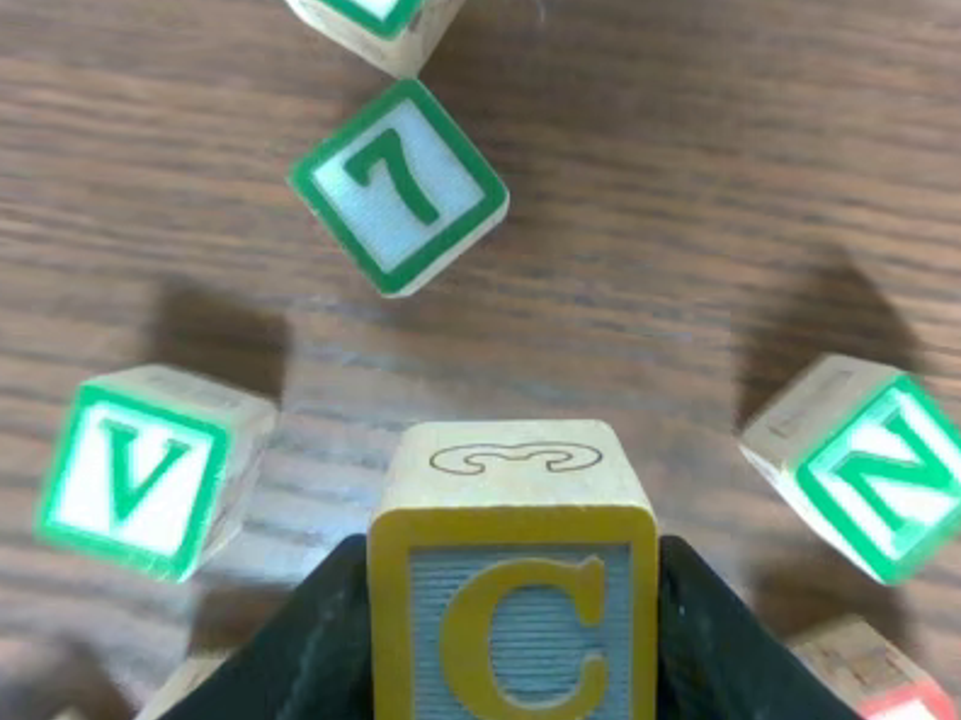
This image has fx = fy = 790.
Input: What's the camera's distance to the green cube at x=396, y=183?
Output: About 142 millimeters from the camera.
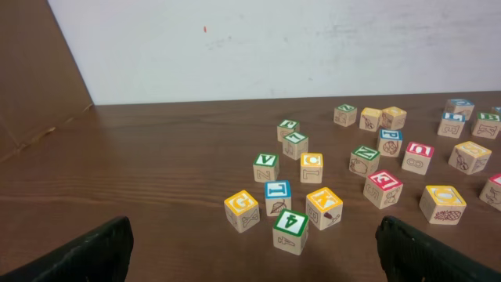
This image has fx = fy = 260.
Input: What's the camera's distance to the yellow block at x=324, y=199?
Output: About 285 millimeters from the camera.
